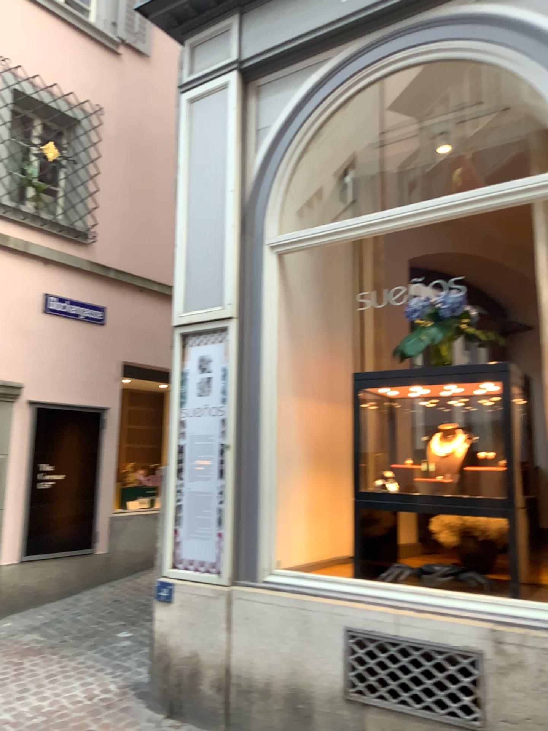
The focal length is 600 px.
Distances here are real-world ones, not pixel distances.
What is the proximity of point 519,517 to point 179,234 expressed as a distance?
8.83 feet

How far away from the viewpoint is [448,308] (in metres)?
3.54

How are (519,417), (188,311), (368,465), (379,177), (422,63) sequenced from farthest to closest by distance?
(379,177) → (368,465) → (188,311) → (422,63) → (519,417)

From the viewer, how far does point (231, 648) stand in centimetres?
340

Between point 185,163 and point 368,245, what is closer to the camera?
point 185,163

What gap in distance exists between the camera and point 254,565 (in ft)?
11.8

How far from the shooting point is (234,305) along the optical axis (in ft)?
12.5

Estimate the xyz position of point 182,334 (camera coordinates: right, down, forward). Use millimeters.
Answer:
(-583, -152, 3904)

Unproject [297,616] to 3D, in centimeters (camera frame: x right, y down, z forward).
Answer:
(13, 139, 323)

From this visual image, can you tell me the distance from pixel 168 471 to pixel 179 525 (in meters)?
0.36

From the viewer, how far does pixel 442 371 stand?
343 centimetres

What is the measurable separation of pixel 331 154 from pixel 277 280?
36.6 inches

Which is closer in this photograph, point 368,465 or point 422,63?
point 422,63

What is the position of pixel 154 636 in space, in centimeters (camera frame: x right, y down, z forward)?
(-74, 173, 375)

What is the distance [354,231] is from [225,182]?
100 centimetres

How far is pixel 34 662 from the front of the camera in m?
4.30

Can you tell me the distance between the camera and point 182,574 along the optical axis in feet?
12.2

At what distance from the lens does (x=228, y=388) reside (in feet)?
12.2

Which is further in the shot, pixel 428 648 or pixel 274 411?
pixel 274 411

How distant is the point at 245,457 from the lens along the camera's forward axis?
11.9 feet

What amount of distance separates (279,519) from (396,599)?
3.04ft

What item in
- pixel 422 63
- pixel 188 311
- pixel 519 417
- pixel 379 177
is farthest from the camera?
pixel 379 177

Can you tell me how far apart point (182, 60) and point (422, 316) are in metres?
2.65
